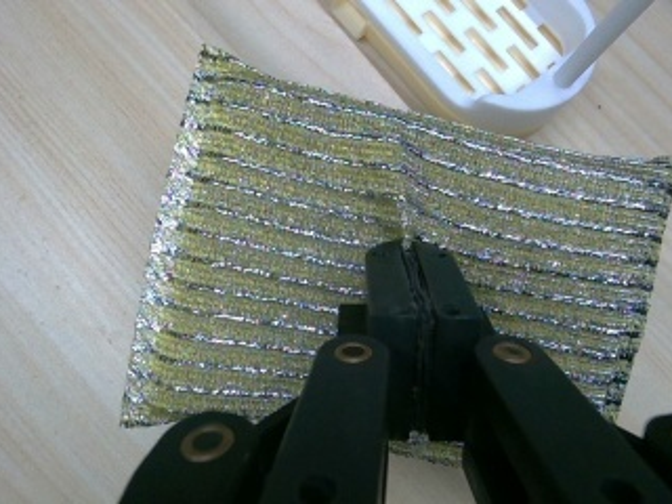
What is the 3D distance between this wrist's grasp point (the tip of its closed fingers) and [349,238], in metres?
0.018

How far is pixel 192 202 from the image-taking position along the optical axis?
11.7 cm

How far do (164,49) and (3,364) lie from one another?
5.16 inches

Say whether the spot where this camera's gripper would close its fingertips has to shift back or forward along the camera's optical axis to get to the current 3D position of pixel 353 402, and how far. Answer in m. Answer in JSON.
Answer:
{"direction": "back", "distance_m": 0.050}

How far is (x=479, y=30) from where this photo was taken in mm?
177

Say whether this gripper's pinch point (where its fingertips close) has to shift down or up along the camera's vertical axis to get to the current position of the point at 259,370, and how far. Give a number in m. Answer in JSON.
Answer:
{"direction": "down", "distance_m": 0.023}

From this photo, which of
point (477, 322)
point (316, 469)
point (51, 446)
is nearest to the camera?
point (316, 469)

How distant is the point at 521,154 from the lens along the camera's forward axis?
123 millimetres

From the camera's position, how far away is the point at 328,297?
0.118 meters

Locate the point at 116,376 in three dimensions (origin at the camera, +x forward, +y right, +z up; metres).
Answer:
(0.164, -0.076, -0.044)

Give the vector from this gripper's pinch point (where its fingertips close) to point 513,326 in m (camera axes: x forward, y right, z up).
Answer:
(0.007, 0.031, -0.013)

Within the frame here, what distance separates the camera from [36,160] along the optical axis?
0.178 meters

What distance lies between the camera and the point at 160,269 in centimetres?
11.5

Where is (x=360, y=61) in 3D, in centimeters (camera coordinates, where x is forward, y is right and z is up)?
(18.9, 1.0, 7.9)

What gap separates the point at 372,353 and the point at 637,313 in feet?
0.291

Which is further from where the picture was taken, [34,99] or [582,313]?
[34,99]

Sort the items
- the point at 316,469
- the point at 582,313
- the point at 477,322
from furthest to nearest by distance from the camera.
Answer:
the point at 582,313 → the point at 477,322 → the point at 316,469

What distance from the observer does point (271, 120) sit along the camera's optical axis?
119mm

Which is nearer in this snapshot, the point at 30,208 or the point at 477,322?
the point at 477,322

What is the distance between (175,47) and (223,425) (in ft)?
0.563

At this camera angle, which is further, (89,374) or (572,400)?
(89,374)

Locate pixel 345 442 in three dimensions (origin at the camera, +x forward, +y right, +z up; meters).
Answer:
(0.055, 0.001, -0.023)

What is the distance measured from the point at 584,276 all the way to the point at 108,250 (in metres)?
0.160

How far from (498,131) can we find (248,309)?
118 millimetres

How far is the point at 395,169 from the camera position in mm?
120

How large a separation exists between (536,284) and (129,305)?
0.452 ft

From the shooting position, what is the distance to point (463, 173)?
0.122m
